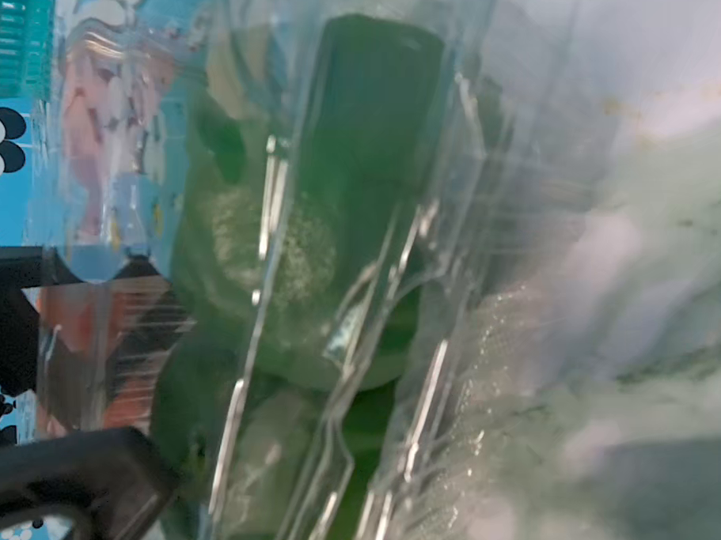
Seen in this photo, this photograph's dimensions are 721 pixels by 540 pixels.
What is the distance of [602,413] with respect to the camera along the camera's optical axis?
103 millimetres

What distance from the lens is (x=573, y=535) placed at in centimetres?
10.6

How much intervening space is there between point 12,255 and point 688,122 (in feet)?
0.61

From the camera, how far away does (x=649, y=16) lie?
10.1 cm

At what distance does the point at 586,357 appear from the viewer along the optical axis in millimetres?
107

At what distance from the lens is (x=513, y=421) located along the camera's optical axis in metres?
0.12

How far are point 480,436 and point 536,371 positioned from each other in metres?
0.02

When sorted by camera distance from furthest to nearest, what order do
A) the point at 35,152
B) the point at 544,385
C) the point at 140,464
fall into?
the point at 35,152
the point at 544,385
the point at 140,464

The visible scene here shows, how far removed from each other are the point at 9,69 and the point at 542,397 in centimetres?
33.4

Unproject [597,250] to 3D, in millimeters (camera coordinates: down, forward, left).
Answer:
(-4, 107, -49)

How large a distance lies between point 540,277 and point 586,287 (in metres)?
0.01

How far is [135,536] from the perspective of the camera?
93 mm

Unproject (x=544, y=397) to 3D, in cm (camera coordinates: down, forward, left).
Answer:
(2.6, 11.4, -4.1)

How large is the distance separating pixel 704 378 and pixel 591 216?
0.118 feet

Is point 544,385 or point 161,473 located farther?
point 544,385

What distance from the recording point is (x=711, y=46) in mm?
92

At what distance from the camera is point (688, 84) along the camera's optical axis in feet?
0.31

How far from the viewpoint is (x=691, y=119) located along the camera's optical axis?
0.308ft

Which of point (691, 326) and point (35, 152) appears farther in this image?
point (35, 152)

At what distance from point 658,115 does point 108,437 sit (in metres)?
0.11

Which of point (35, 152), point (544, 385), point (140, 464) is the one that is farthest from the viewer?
point (35, 152)

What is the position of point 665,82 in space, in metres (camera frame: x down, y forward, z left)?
(-0.033, 0.098, -0.058)

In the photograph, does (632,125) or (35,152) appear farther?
(35,152)
